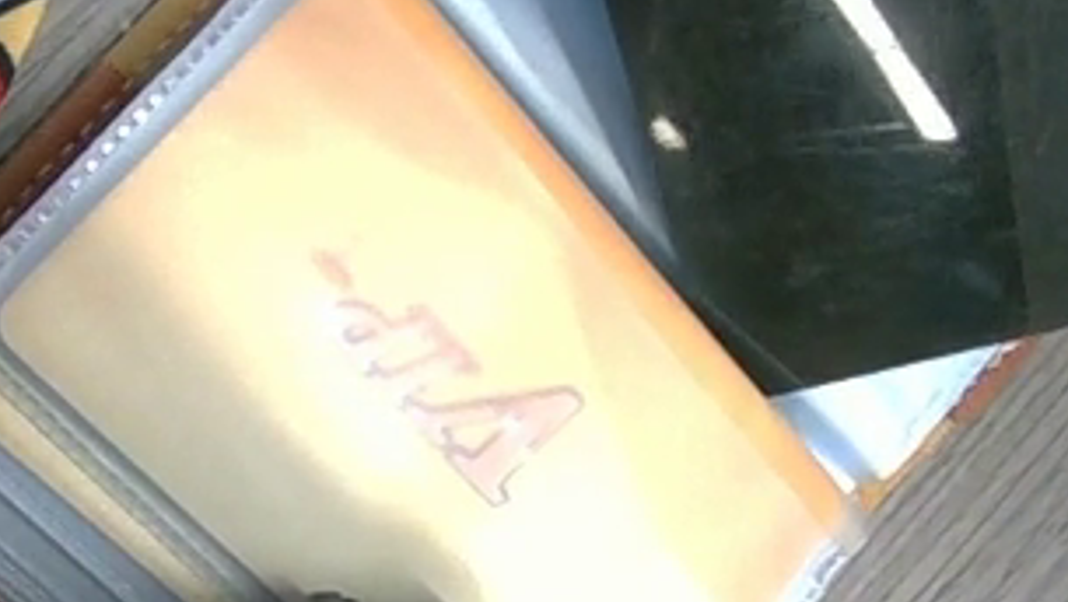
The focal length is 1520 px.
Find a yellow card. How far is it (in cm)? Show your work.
Position in the image: (344, 316)
Opposite edges: (263, 578), (633, 246)
Size in the image = sqrt((633 - 263)^2 + (578 - 246)^2) = 497 px
Real size ≈ 5.2 cm
Distance = focal length * real size / size in the image = 1520 * 5.2 / 497 = 15.9 cm
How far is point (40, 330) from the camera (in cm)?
13.6
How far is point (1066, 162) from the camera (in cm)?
15.0
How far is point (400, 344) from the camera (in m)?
0.15
